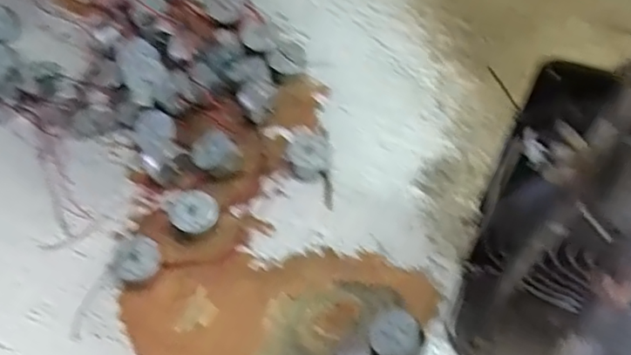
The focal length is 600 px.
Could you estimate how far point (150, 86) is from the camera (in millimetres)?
345

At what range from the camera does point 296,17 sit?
399 mm

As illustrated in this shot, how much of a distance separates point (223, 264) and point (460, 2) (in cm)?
23.9

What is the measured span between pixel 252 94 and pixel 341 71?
63 millimetres

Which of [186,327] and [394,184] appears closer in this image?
[186,327]

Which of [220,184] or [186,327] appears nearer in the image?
[186,327]

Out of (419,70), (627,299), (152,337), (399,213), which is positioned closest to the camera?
(627,299)

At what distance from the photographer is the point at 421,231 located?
320 millimetres

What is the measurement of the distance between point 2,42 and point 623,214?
0.374 m

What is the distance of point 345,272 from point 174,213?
3.74 inches

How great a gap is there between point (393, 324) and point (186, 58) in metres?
0.203

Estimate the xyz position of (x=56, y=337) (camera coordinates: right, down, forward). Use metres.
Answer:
(-0.127, 0.078, 0.294)

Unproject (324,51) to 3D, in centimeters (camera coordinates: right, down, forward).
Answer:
(0.6, -8.1, 38.5)

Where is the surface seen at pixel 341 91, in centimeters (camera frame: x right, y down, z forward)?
(1.6, -5.3, 36.8)

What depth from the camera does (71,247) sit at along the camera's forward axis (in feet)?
1.050

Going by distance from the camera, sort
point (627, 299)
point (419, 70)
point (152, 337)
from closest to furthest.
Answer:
1. point (627, 299)
2. point (152, 337)
3. point (419, 70)

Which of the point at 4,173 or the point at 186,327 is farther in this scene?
the point at 4,173

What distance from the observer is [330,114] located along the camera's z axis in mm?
359

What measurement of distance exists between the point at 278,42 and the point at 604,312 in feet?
0.879

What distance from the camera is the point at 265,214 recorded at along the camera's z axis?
1.068ft

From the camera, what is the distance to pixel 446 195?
32.9cm

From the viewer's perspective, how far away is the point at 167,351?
28.9 centimetres

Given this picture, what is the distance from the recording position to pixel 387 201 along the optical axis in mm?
330
